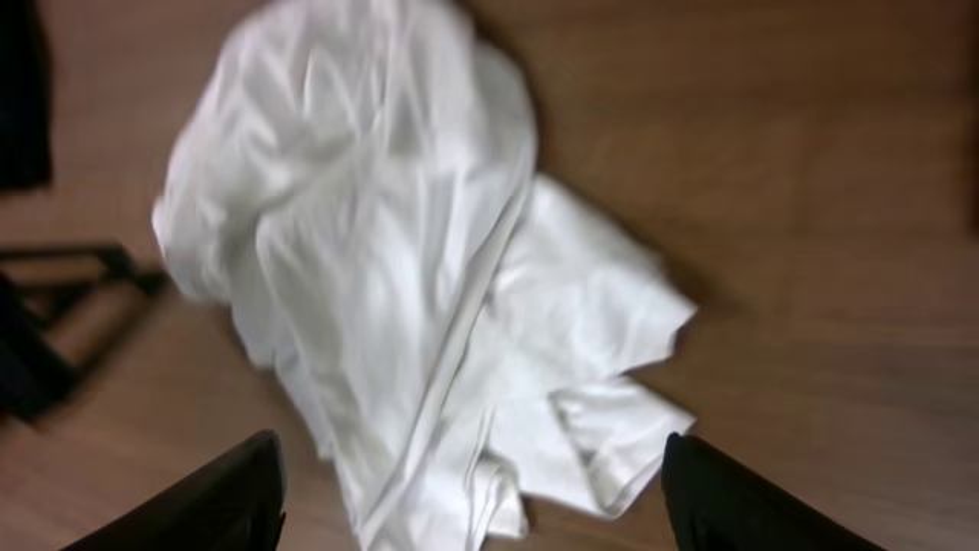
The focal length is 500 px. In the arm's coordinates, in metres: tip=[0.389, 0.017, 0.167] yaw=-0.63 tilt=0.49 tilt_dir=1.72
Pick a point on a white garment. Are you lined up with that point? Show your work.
White garment: pixel (450, 306)
Spot straight below the gripper: (600, 319)
Gap right in the picture ≈ -0.074 m
Gap up in the picture ≈ 0.004 m
Picture right, in the arm's axes = (cos(yaw), sin(yaw)) = (cos(-0.63), sin(-0.63)) = (0.808, -0.589)
Picture up, in the arm's axes = (-sin(yaw), cos(yaw)) = (0.589, 0.808)
Move = gap right × picture right + gap up × picture up = -0.074 × (0.808, -0.589) + 0.004 × (0.589, 0.808) = (-0.057, 0.047) m
Goal = tip + move = (0.389, 0.017) + (-0.057, 0.047) = (0.332, 0.064) m
Distance to move = √((-0.057)² + 0.047²) = 0.074 m
Lined up (within 0.02 m)? 0.074 ≥ 0.02, so no
